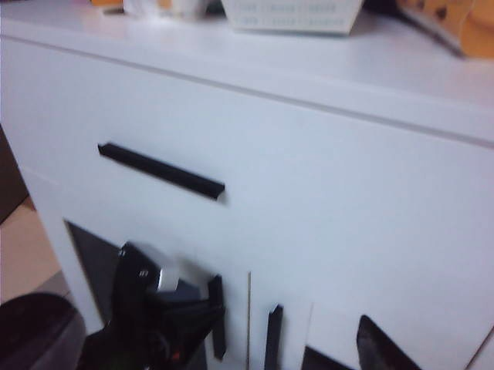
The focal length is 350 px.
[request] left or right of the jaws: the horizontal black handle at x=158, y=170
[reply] Left.
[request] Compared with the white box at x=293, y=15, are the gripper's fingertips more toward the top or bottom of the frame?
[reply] Bottom.
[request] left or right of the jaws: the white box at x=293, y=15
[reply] Right.
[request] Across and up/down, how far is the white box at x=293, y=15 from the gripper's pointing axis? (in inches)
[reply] Right 1.5 inches, up 1.9 inches.
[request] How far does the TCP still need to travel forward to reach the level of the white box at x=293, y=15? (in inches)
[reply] 10.4 inches.
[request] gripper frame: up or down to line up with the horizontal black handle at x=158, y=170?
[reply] Down.
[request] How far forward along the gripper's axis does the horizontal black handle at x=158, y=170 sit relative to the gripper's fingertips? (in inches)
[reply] 9.0 inches.
